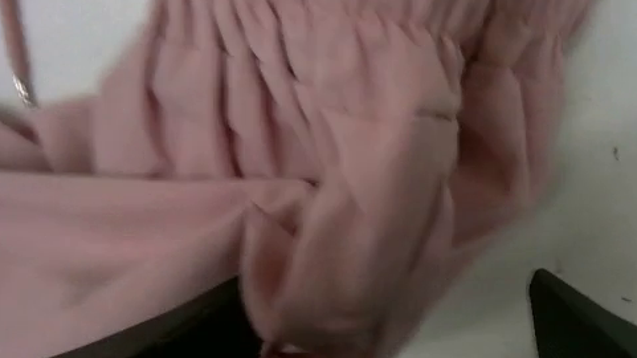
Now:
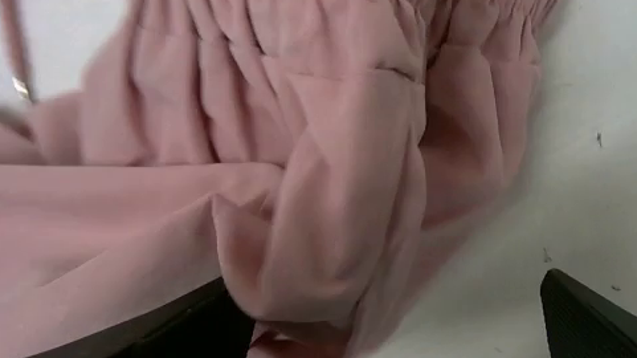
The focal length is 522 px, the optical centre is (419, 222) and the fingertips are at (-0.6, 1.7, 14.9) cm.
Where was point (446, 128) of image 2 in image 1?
[473, 143]
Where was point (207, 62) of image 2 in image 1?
[234, 79]
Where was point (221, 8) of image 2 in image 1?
[252, 28]
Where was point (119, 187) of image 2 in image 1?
[140, 201]
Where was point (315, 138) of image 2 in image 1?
[347, 178]
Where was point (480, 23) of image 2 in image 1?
[512, 43]
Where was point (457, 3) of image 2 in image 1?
[490, 21]
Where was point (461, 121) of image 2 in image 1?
[489, 141]
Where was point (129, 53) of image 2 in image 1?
[148, 64]
